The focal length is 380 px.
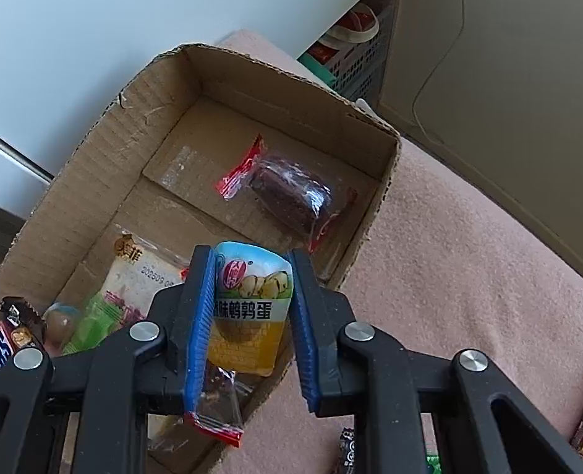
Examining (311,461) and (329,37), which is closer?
(311,461)

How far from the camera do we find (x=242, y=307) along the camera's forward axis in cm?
10.9

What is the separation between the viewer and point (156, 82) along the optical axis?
0.233 meters

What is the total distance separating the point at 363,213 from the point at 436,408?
0.576ft

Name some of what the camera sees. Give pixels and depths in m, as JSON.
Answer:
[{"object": "blue-and-white label", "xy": [248, 310], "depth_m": 0.109}]

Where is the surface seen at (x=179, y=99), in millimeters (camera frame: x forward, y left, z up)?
(260, 83, 100)

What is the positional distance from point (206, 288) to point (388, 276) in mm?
164

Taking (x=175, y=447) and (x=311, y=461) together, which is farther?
(x=311, y=461)

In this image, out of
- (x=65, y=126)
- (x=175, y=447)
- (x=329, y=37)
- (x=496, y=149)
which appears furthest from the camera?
(x=496, y=149)

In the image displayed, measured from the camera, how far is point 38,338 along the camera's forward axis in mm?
146

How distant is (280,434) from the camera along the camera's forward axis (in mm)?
220

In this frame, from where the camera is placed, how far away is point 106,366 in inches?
2.69

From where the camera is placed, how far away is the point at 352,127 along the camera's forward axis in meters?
0.214

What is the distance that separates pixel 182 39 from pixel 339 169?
168 mm

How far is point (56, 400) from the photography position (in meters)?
0.065

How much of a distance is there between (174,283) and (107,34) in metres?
0.175

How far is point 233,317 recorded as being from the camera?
11.1 cm

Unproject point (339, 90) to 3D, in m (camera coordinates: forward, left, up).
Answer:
(0.703, -0.098, 0.282)
